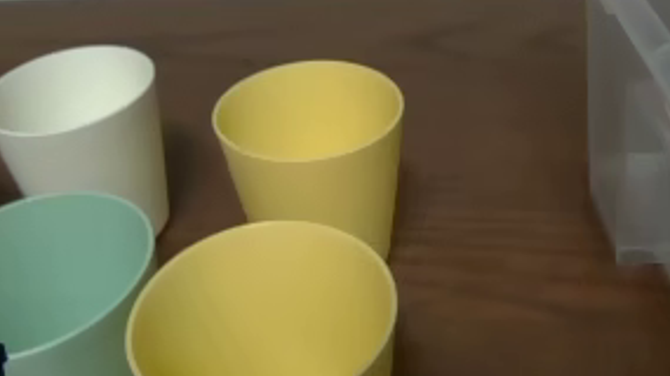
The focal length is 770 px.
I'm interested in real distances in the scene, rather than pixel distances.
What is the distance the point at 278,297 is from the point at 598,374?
12.7cm

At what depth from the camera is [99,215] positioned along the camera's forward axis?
0.278m

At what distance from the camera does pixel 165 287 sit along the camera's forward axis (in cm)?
24.5

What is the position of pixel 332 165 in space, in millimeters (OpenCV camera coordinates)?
(-1, -9, 291)

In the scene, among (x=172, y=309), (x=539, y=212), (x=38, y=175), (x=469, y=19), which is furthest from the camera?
(x=469, y=19)

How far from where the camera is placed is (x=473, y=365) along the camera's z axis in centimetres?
30.6

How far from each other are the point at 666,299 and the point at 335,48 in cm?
28.6

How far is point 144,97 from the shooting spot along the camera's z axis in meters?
0.338

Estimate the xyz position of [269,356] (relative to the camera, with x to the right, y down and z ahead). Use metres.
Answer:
(-0.023, 0.059, 0.281)

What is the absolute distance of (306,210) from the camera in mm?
304

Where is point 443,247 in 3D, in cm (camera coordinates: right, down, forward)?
(5.1, 2.7, 35.9)

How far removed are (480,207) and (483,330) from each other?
0.078 meters

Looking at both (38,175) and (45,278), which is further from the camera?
(38,175)

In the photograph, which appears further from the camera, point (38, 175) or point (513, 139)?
point (513, 139)

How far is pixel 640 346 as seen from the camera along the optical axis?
30.3cm

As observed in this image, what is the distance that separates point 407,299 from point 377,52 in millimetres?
229

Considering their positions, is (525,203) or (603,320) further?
(525,203)

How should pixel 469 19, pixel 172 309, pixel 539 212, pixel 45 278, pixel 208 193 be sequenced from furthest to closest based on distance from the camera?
pixel 469 19, pixel 208 193, pixel 539 212, pixel 45 278, pixel 172 309

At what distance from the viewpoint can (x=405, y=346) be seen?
317 mm

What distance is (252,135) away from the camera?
34.1 cm

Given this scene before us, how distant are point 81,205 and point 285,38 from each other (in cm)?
29.6

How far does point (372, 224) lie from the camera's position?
1.073 feet

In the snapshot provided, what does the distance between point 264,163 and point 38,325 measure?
4.16 inches
